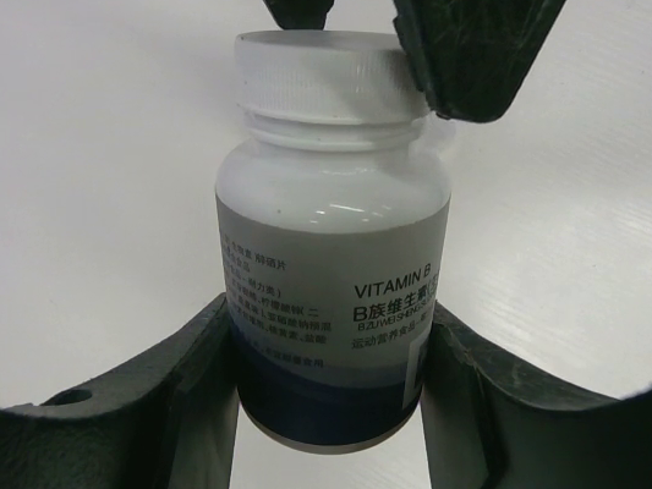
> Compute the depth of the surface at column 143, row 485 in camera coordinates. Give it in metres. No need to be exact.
Roughly 0.07 meters from the viewpoint.
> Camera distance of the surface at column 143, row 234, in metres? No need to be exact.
Roughly 0.36 meters.
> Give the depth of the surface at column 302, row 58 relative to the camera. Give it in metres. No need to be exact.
The depth is 0.08 meters.
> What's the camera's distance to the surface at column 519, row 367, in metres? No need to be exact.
The depth is 0.09 meters.
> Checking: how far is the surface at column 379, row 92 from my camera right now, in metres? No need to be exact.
Roughly 0.08 meters from the viewpoint.
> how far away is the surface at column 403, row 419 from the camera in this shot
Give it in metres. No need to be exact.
Maybe 0.12 meters.
